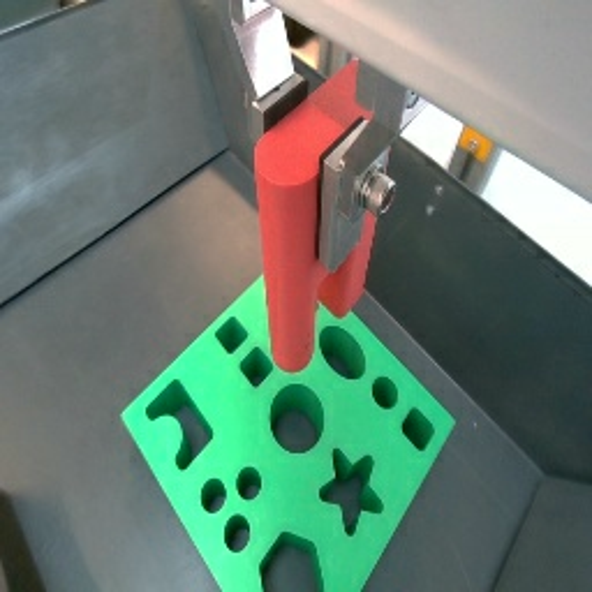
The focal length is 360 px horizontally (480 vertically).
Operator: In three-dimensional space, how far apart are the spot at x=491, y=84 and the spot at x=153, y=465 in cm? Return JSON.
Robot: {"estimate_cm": 33.2}
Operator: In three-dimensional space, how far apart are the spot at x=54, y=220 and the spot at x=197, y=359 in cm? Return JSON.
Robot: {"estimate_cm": 25.1}
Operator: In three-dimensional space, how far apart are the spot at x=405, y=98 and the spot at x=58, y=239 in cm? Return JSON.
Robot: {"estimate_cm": 49.1}
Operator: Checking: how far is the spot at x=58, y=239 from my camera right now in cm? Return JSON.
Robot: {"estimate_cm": 46.2}
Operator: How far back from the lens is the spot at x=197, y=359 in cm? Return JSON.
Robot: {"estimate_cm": 36.8}
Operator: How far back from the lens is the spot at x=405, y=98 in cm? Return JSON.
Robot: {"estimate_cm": 9.9}
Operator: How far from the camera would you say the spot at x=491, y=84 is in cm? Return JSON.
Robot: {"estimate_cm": 6.5}
